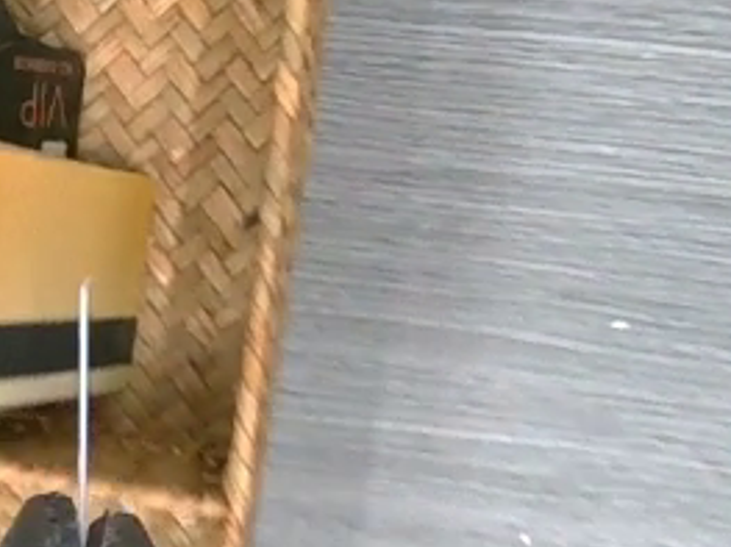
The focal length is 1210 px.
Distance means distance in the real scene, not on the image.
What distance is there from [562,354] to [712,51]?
0.260 feet

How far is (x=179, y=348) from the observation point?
29.8 centimetres

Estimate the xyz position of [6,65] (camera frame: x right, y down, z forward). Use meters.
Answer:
(-0.081, -0.047, 0.267)

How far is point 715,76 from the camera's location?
315 mm

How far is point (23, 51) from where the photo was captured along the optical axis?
0.27 metres

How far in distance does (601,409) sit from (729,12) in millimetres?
99

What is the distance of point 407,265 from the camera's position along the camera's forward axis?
0.31 m

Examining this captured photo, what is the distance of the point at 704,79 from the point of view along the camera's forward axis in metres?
0.32

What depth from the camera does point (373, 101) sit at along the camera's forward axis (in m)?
0.31

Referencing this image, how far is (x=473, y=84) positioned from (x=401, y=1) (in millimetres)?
27

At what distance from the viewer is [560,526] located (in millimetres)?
314

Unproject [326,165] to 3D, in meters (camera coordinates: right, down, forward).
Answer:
(-0.011, -0.027, 0.308)

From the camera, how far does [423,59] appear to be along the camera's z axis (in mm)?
309

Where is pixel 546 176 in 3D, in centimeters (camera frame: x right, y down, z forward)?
(4.2, -2.3, 31.2)

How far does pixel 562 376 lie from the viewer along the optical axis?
1.029 feet
